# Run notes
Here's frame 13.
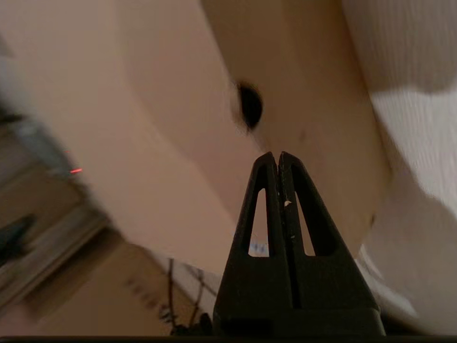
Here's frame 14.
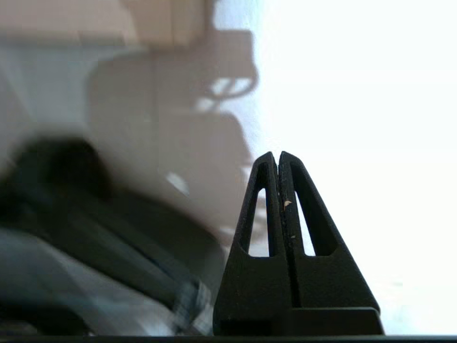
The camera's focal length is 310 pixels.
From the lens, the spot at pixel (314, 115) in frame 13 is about 20.9 cm away.
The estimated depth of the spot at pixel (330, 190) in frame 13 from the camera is 22.1 cm.
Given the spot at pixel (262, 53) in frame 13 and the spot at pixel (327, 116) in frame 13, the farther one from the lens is the spot at pixel (327, 116) in frame 13.
